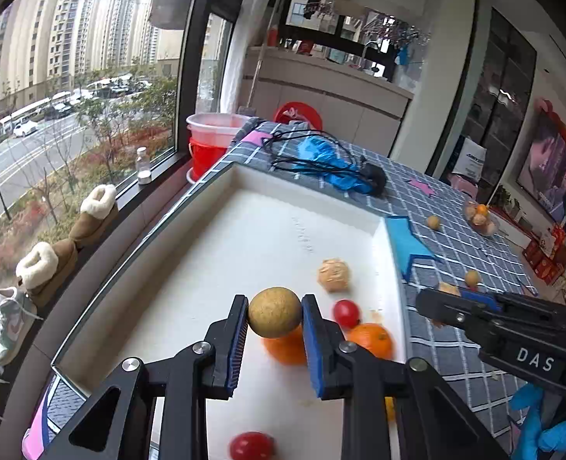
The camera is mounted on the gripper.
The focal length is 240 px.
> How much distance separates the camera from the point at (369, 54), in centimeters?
155.5 centimeters
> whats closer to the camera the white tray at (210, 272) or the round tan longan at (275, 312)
the round tan longan
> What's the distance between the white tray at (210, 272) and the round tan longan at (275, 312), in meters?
0.105 meters
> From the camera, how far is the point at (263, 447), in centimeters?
8.4 centimeters
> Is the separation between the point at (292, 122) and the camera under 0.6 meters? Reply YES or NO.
NO
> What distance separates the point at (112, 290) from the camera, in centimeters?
12.0 centimeters
